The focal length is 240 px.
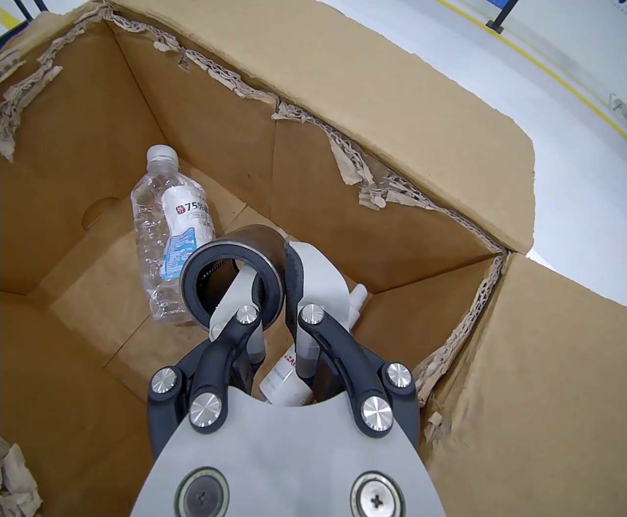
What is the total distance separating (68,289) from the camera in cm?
23.2

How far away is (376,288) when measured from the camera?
0.773 ft

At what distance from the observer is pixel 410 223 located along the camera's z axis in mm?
138

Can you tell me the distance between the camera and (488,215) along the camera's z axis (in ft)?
0.367

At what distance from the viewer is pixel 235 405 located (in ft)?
0.199

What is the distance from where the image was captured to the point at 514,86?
4.768ft

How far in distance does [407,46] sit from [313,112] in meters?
1.978

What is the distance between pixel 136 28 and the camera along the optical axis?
0.144m

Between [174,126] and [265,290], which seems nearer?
[265,290]

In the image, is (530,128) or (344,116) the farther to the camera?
(530,128)

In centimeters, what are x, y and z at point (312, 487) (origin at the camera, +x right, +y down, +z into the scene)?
(0.3, 5.3, 5.0)

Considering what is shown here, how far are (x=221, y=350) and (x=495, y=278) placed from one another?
0.423 ft

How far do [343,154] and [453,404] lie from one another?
0.128 meters

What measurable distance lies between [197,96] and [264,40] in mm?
63

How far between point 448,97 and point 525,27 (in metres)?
2.783

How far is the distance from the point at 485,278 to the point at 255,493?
127mm

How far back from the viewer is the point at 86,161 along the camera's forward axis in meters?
0.191

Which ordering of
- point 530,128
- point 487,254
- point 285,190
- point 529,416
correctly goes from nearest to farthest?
point 529,416 < point 487,254 < point 285,190 < point 530,128

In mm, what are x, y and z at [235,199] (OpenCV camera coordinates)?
(-76, -62, 280)

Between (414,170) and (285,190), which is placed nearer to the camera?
(414,170)

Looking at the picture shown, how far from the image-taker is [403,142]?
4.71 inches

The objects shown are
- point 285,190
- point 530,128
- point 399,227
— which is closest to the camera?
point 399,227

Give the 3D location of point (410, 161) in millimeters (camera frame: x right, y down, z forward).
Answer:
(56, -46, 117)
